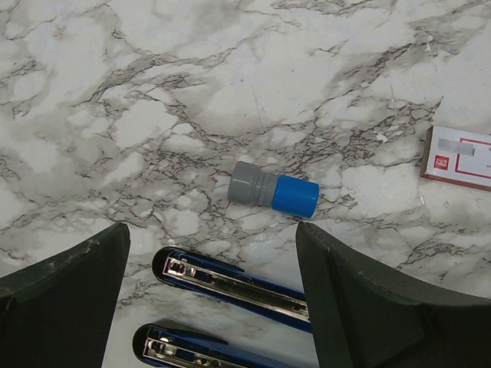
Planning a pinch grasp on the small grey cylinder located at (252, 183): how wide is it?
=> The small grey cylinder located at (252, 183) is roughly 32 mm across.
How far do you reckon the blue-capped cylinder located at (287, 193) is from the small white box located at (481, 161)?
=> The blue-capped cylinder located at (287, 193) and the small white box located at (481, 161) are 145 mm apart.
